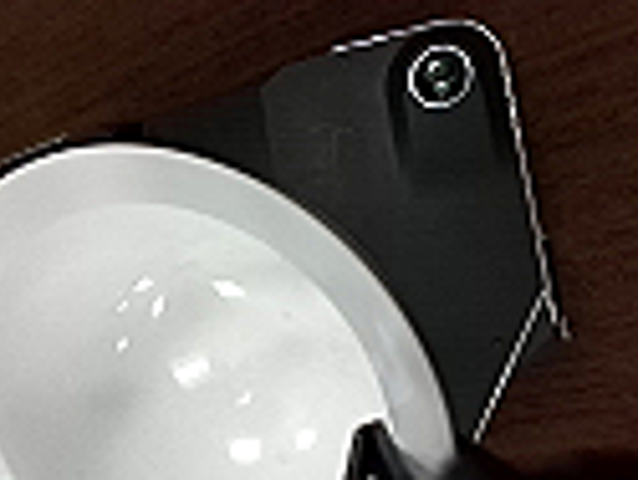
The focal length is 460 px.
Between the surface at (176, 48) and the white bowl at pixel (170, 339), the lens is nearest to the white bowl at pixel (170, 339).
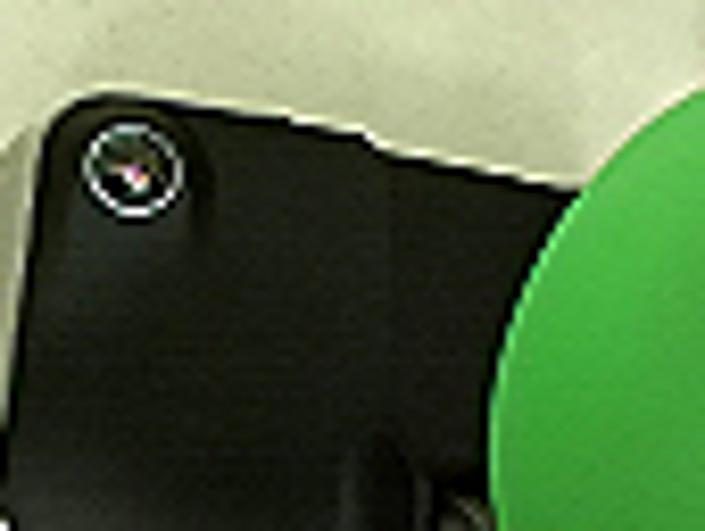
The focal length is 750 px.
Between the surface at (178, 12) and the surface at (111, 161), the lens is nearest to the surface at (111, 161).
